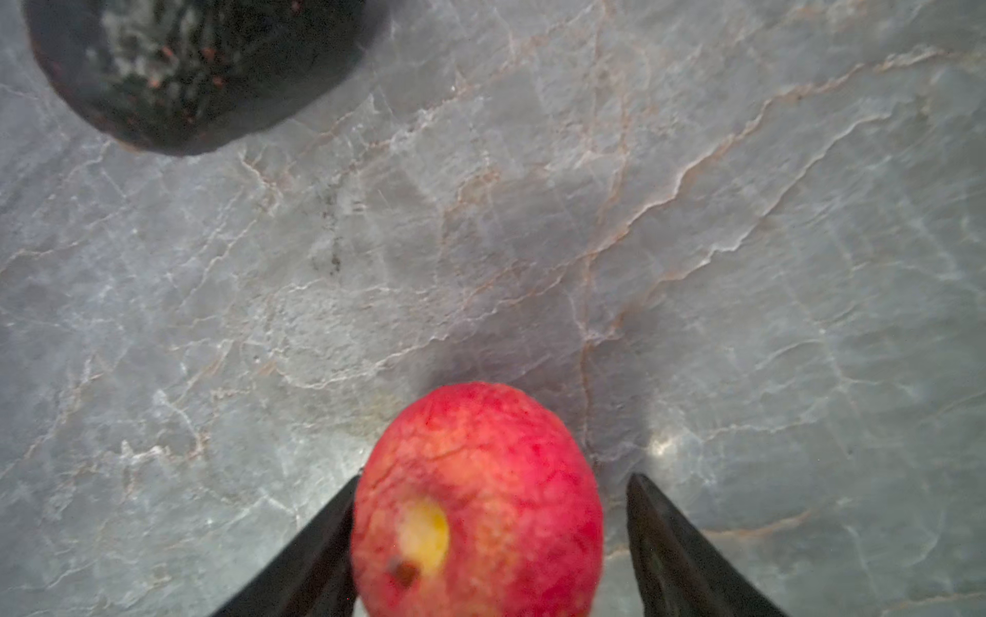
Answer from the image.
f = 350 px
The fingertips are 1.7 cm off the work surface.
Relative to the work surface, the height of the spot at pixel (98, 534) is 0.0 cm.
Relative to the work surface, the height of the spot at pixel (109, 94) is 4.1 cm.
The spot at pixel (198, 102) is 3.4 cm above the work surface.
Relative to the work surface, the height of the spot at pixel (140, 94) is 4.0 cm.
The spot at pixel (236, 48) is 3.6 cm above the work surface.
